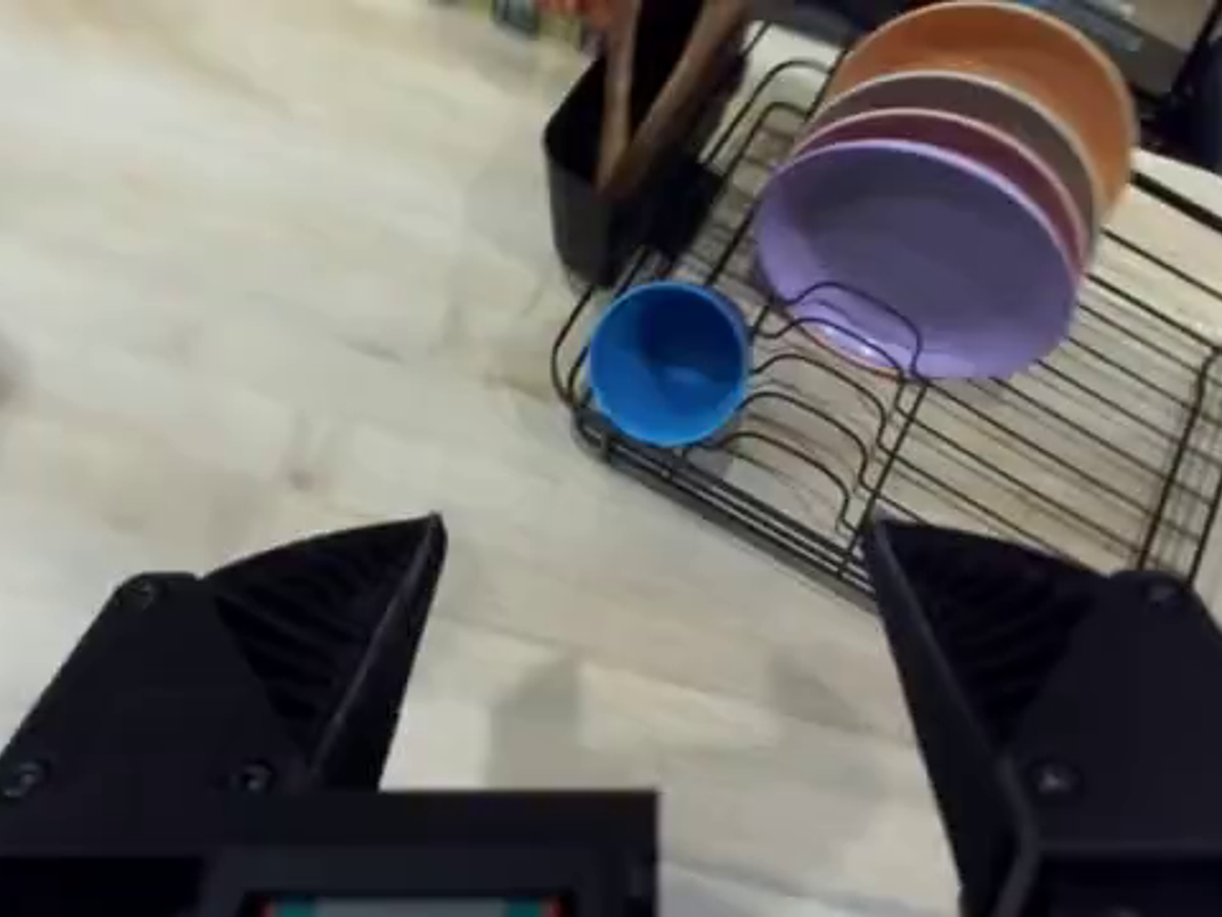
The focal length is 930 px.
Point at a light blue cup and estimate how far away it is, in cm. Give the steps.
Location: (668, 360)
Edge pixels: (669, 284), (669, 447)
Apparent span = 447 - 284 = 163 px
Real span ~ 8.0 cm
Depth = focal length * real span / apparent span = 930 * 8.0 / 163 = 45.6 cm
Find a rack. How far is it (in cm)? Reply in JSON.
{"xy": [1116, 457], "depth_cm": 59.1}
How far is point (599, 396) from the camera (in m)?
0.455
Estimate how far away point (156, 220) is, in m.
0.549
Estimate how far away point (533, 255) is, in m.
0.577
